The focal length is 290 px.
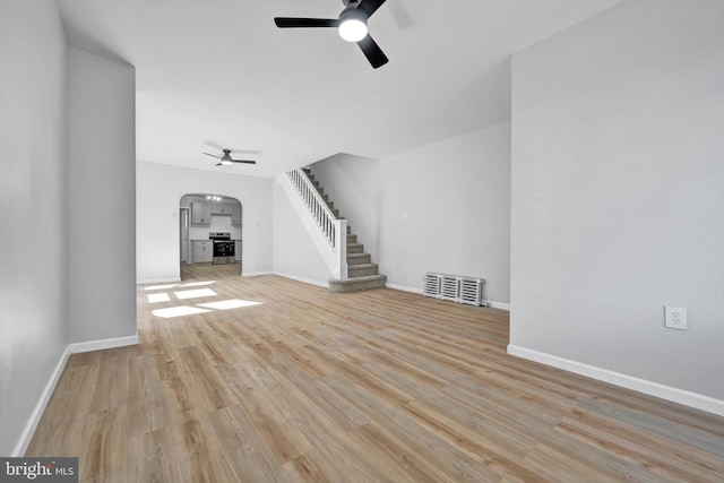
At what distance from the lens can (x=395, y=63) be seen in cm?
267

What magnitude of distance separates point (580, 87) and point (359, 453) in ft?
9.15

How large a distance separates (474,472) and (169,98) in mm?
4362

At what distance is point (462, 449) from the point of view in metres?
1.33

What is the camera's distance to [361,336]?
290 cm

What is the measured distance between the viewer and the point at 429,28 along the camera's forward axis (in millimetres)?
2211

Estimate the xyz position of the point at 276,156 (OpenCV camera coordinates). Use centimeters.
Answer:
(-172, -171, 577)

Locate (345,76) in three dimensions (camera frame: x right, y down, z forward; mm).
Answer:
(-165, -1666, 2881)

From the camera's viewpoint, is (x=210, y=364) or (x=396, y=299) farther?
(x=396, y=299)

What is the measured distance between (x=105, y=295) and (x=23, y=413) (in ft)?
4.86

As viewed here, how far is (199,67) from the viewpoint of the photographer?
272 centimetres

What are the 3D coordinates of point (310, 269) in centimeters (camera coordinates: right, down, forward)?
(-115, 63, 640)

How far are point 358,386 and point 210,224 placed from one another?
11758 mm

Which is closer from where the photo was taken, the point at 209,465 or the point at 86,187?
the point at 209,465

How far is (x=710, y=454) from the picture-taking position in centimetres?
132

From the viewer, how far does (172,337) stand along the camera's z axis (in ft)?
9.29

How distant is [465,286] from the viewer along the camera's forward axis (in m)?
4.42

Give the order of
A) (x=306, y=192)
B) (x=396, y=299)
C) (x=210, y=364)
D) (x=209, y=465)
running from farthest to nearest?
(x=306, y=192) → (x=396, y=299) → (x=210, y=364) → (x=209, y=465)

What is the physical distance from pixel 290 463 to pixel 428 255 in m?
4.15

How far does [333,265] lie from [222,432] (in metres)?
4.16

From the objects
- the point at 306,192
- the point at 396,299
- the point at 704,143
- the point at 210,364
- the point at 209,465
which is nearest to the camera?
the point at 209,465

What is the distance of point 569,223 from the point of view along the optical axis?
2.16m

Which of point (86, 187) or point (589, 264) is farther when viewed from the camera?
point (86, 187)
